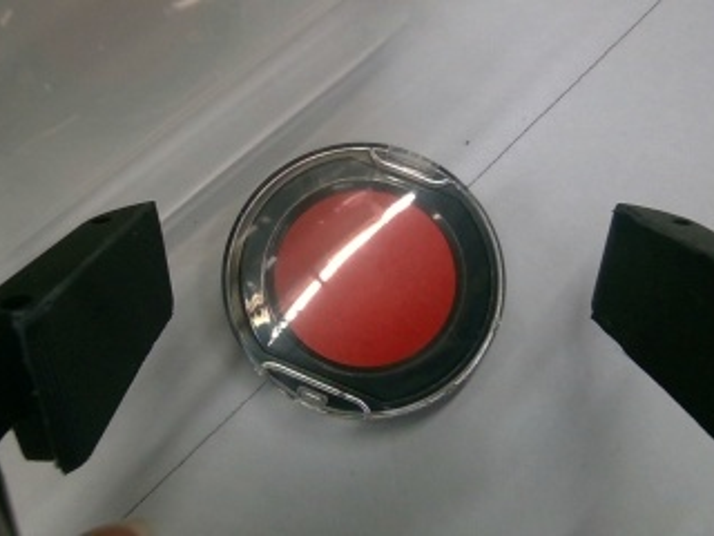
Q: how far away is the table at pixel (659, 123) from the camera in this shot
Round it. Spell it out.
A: thirteen centimetres
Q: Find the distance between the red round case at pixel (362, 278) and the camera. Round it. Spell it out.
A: eleven centimetres
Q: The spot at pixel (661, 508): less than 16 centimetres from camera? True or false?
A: true
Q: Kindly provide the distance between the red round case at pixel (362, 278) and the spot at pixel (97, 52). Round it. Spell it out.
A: ten centimetres
